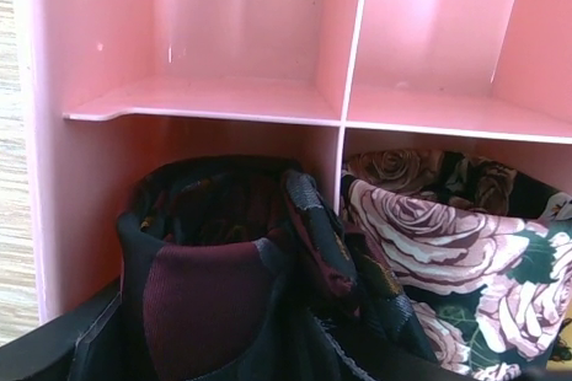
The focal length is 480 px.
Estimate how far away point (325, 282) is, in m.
0.10
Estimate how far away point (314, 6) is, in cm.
15.7
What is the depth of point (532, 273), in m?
0.10
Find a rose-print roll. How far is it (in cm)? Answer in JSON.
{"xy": [485, 243], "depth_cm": 9.4}
